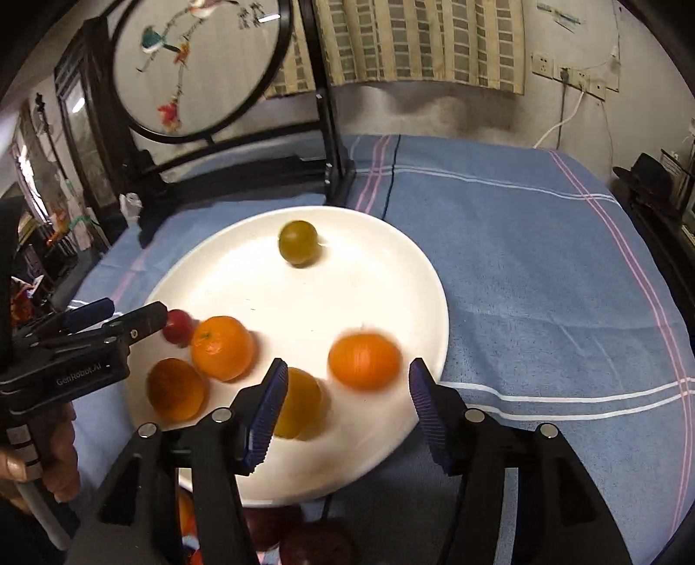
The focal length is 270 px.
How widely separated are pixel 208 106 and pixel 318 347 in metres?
0.327

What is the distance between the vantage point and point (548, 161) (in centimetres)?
34.9

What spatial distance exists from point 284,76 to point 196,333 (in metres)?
0.839

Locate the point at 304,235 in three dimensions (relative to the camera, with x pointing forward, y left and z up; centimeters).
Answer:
(22.5, 3.8, 5.2)

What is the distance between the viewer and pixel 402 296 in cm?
19.1

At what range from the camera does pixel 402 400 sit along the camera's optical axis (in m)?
0.138

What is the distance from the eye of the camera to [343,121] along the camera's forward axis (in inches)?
33.09

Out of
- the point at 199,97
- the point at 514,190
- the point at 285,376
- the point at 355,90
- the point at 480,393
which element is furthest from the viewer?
the point at 355,90

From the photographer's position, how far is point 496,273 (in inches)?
8.41

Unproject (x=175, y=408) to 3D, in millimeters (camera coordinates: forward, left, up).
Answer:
(138, 114, -74)

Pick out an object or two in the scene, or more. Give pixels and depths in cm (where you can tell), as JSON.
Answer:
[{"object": "stained wall", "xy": [456, 113], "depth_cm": 72.4}, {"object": "striped blind", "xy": [416, 39]}, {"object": "round painted screen", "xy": [195, 65]}]

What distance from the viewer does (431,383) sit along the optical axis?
0.096 metres

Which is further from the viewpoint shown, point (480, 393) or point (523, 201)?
point (523, 201)

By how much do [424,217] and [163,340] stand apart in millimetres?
294

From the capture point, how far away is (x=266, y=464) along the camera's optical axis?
5.22 inches

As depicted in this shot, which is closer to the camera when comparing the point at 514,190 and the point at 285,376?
the point at 285,376

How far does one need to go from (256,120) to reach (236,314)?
101.7 centimetres

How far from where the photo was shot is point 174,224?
14.36 inches
